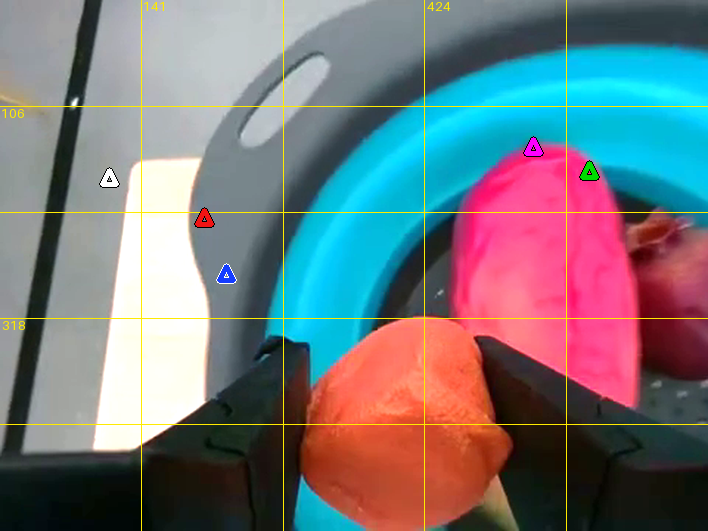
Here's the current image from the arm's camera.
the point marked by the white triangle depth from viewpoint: 40.3 inches.
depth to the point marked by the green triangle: 5.4 inches.
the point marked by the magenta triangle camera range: 5.7 inches.
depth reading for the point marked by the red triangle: 5.0 inches.
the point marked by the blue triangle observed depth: 4.9 inches.
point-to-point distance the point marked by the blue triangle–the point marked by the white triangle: 41.1 inches.
